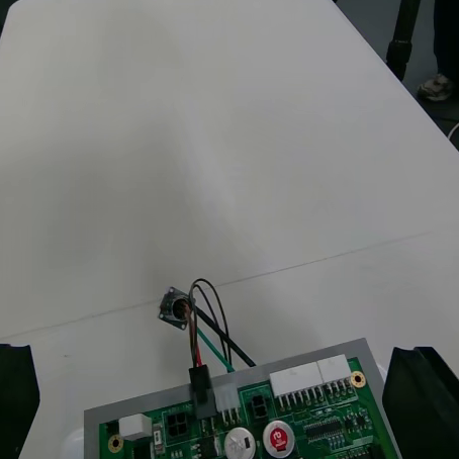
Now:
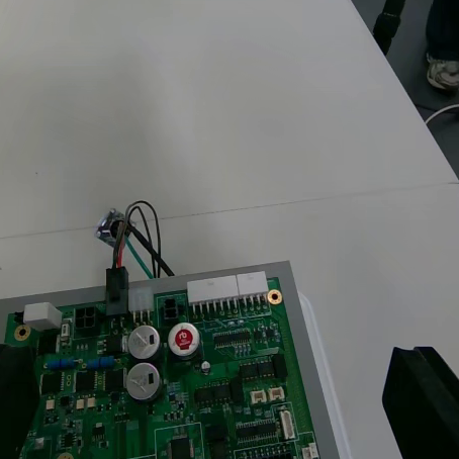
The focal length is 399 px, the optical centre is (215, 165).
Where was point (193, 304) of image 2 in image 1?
[279, 397]
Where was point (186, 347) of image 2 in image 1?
[282, 448]
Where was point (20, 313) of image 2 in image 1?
[112, 424]
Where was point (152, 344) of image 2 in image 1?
[248, 448]
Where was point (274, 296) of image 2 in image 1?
[357, 379]
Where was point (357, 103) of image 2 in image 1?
[389, 143]
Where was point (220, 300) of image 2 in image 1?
[306, 390]
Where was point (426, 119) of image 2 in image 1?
[449, 131]
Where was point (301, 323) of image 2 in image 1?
hidden
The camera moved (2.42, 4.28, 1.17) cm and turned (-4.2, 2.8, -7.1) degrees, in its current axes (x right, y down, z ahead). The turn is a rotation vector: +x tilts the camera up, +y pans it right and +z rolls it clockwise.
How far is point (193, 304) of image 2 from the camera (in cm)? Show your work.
Match in image 1: (279, 397)
Lens distortion: small
Without the rotation = (279, 397) rotated by (4.2, -2.8, 7.1) degrees = (231, 363)
Shift in y = 363 - 304 = 59 px
Pixels from centre = 363 - 165 = 198 px
Depth = (focal length * move down - pixels from centre * move ahead) / shift = (399 * 4.28 - 198 * 1.17) / 59 = (1707.72 - 231.66) / 59 = 1476.06 / 59 = 25.0 cm
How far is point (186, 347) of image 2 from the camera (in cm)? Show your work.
Match in image 1: (282, 448)
Lens distortion: small
Without the rotation = (282, 448) rotated by (4.2, -2.8, 7.1) degrees = (228, 410)
Shift in y = 410 - 347 = 63 px
Pixels from centre = 410 - 165 = 245 px
Depth = (focal length * move down - pixels from centre * move ahead) / shift = (399 * 4.28 - 245 * 1.17) / 63 = (1707.72 - 286.65) / 63 = 1421.07 / 63 = 22.6 cm
